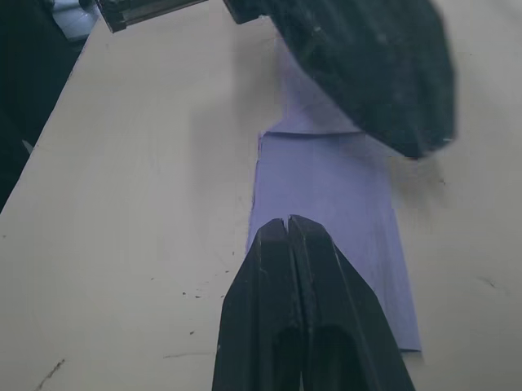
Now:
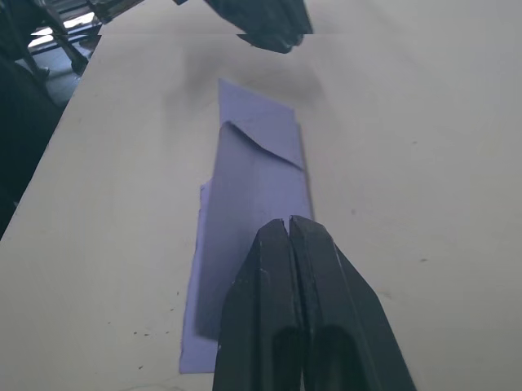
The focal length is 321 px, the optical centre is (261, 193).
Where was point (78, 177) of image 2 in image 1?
[93, 114]
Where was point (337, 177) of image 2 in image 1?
hidden
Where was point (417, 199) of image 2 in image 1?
[485, 168]
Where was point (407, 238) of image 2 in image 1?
[473, 210]
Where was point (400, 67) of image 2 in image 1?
[468, 18]
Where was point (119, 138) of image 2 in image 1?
[139, 75]
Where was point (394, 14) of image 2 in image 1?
out of view
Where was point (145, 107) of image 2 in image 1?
[169, 41]
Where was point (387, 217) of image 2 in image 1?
[450, 186]
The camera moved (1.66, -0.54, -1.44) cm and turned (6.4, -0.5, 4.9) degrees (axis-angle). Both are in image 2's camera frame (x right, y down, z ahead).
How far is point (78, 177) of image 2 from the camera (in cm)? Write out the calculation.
In image 1: (93, 114)
Lens distortion: small
Without the rotation = (93, 114) rotated by (-6.4, 0.5, -4.9) degrees = (95, 165)
Shift in x = 95 - 78 = 17 px
Pixels from centre = 95 - 261 = -166 px
Depth = (focal length * move right - pixels from centre * move ahead) / shift = (321 * 1.66 - (-166) * (-1.44)) / 17 = (532.86 - 239.04) / 17 = 293.82 / 17 = 17.3 cm
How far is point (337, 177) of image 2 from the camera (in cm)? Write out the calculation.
In image 1: hidden, so can't triangulate
Depth by eye ≈ 13.4 cm
